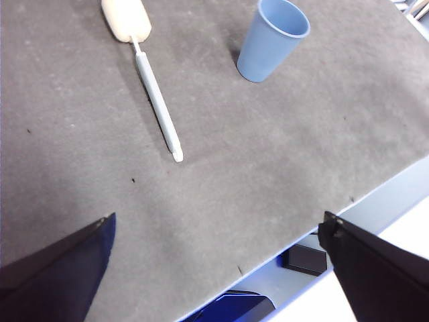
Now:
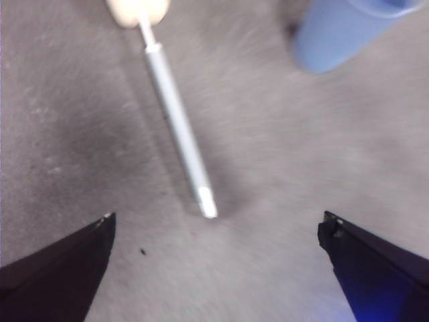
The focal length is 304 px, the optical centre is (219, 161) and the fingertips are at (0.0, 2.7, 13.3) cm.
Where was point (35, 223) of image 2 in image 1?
[58, 156]
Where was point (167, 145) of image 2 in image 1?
[149, 117]
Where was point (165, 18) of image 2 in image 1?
[147, 39]
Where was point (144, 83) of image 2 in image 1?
[133, 77]
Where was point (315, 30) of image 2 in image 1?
[250, 50]
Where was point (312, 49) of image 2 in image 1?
[249, 64]
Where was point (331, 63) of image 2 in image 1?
[262, 73]
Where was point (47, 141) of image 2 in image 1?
[66, 108]
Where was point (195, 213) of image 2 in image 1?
[169, 160]
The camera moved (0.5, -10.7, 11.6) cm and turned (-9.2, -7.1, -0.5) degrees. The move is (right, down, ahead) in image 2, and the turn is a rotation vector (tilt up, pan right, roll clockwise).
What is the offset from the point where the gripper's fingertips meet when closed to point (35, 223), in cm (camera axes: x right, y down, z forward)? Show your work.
Same point in image 1: (58, 156)
Lens distortion: small
Corrected for the turn = (58, 156) rotated by (9.2, 7.1, 0.5) degrees = (102, 107)
Shift in y = 107 - 223 = -116 px
Pixels from centre = 107 - 161 = -54 px
Depth = (focal length * move down - pixels from centre * move ahead) / shift = (304 * (-10.7) - (-54) * 11.6) / (-116) = (-3252.8 - (-626.4)) / (-116) = -2626.4 / (-116) = 22.6 cm
Right of the camera = (x - centre x) * depth / focal length = (35 - 219) * 22.6 / 304 = -13.7 cm
Down from the camera = (y - centre y) * depth / focal length = (223 - 161) * 22.6 / 304 = 4.6 cm
From the fingertips = (right, down, depth) - fingertips = (-13.7, 4.6, 22.6) - (0.0, 2.7, 13.3) = (-13.7, 1.9, 9.3) cm
Would closing now pinch that exact spot? no
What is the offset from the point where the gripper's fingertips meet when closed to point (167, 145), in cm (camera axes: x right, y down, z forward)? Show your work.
Same point in image 1: (149, 117)
Lens distortion: small
Corrected for the turn = (149, 117) rotated by (9.2, 7.1, 0.5) degrees = (187, 66)
Shift in y = 66 - 145 = -79 px
Pixels from centre = 66 - 161 = -95 px
Depth = (focal length * move down - pixels from centre * move ahead) / shift = (304 * (-10.7) - (-95) * 11.6) / (-79) = (-3252.8 - (-1102)) / (-79) = -2150.8 / (-79) = 27.2 cm
Right of the camera = (x - centre x) * depth / focal length = (167 - 219) * 27.2 / 304 = -4.7 cm
Down from the camera = (y - centre y) * depth / focal length = (145 - 161) * 27.2 / 304 = -1.4 cm
From the fingertips = (right, down, depth) - fingertips = (-4.7, -1.4, 27.2) - (0.0, 2.7, 13.3) = (-4.7, -4.1, 13.9) cm
Would closing now pinch that exact spot? no
